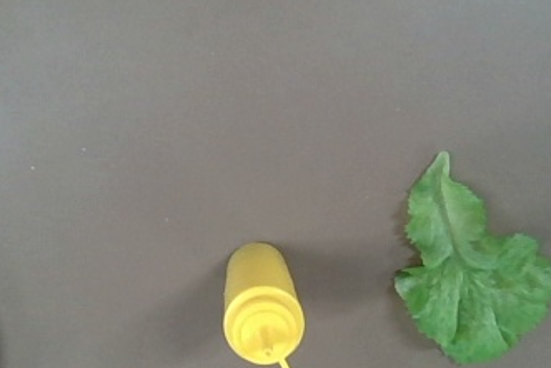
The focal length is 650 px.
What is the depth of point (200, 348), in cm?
52.7
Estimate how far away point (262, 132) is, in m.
0.500
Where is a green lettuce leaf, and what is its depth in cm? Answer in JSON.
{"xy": [480, 290], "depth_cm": 51.4}
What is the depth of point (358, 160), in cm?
50.5
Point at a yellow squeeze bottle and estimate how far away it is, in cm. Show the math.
Pixel: (262, 310)
Edges: (239, 355), (302, 337)
Span in pixels = sqrt((302 - 239)^2 + (355 - 337)^2) = 66 px
Physical span ≈ 3.8 cm
Depth = focal length * physical span / span in pixels = 650 * 3.8 / 66 = 37.4 cm
